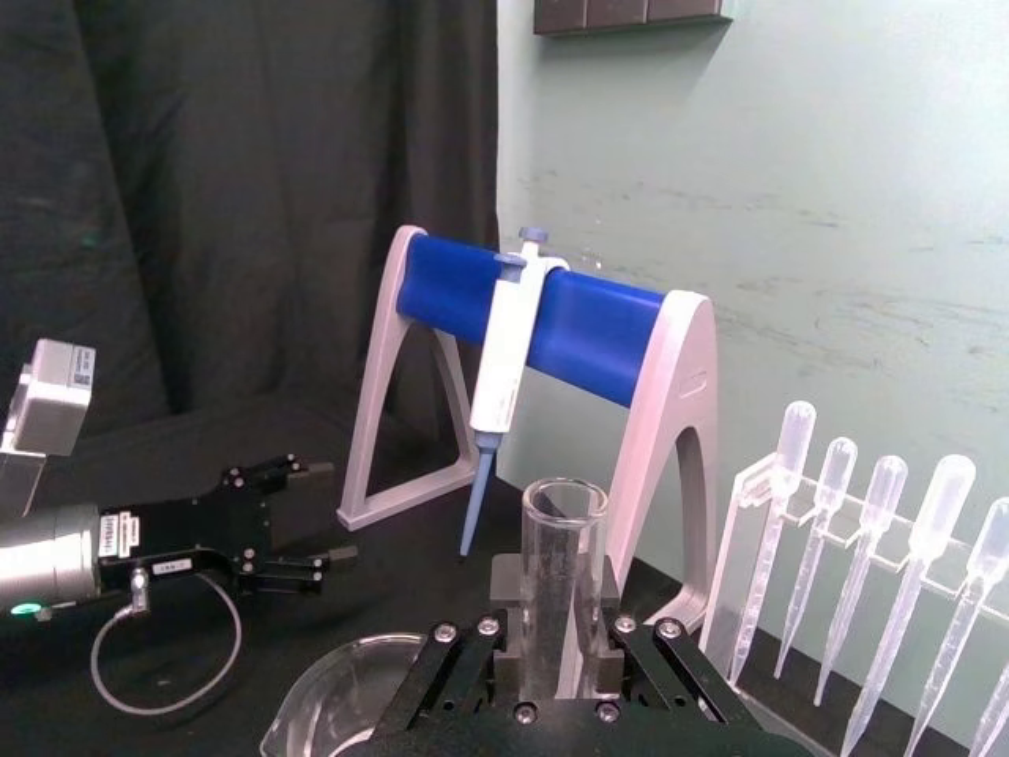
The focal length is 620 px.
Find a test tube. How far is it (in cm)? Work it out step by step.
Pixel: (562, 508)
Endpoints: (520, 588), (599, 590)
Size in the image = sqrt((599 - 520)^2 + (590 - 588)^2) = 79 px
True size ≈ 1.7 cm
Distance = focal length * true size / size in the image = 620 * 1.7 / 79 = 13.3 cm
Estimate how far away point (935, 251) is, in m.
0.583
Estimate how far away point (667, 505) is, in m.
0.896
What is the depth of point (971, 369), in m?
0.586
